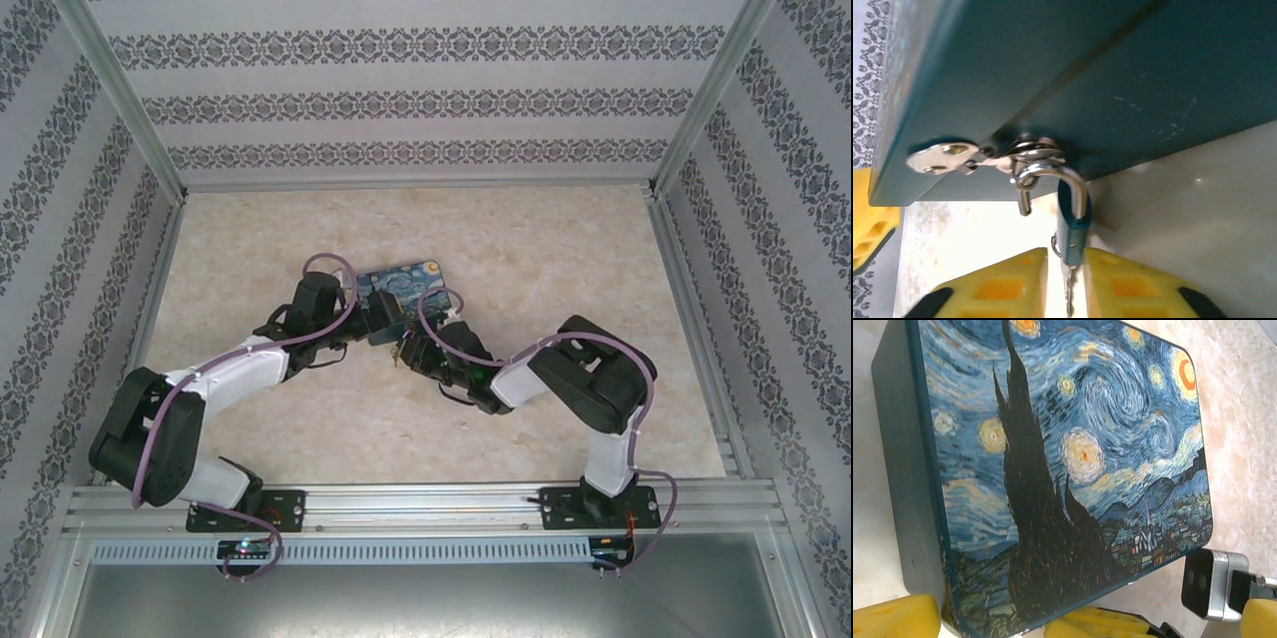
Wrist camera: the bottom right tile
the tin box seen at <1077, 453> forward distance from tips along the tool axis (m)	0.05
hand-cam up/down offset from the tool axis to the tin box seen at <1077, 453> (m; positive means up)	+0.03
